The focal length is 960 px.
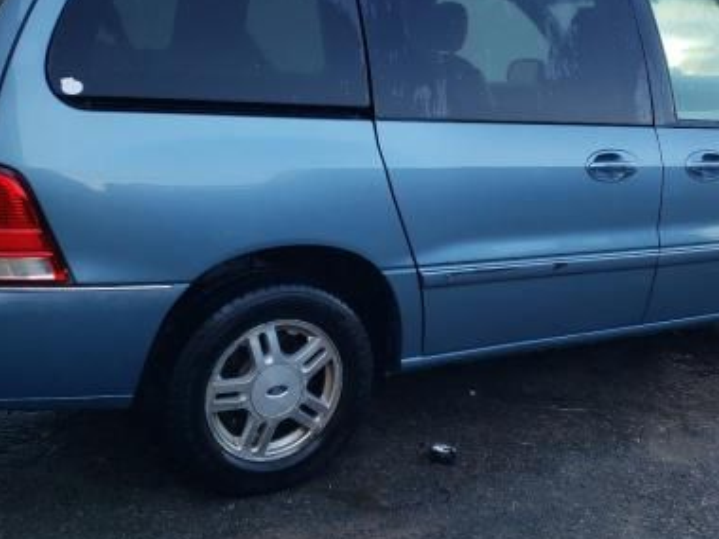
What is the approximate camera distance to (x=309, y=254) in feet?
9.71

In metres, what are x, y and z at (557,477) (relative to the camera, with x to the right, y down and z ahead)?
(0.67, 0.70, 3.25)

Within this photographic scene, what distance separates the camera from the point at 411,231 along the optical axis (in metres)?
3.03

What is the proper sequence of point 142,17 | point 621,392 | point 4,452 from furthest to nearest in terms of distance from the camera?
point 621,392
point 4,452
point 142,17

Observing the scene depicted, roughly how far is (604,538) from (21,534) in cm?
170

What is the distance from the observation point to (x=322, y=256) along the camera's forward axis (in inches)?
118

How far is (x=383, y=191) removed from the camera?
295 cm

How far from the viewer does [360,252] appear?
116 inches

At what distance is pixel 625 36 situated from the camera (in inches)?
137

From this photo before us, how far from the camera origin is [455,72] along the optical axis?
10.3 ft

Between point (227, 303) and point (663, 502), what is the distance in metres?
1.53

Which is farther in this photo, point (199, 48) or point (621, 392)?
point (621, 392)

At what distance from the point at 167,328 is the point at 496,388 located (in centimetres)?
164

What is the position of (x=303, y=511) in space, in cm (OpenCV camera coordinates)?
(-17, 75, 302)

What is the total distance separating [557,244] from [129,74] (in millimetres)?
1546

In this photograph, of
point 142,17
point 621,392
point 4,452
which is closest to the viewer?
point 142,17

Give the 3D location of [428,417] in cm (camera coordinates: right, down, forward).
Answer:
(27, 57, 373)

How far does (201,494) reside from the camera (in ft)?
10.1

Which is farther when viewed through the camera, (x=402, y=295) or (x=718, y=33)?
(x=718, y=33)

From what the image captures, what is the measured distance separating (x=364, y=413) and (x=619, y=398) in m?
1.26

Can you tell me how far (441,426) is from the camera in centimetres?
364

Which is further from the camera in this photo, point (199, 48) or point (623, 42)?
point (623, 42)

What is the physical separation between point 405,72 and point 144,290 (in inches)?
42.0
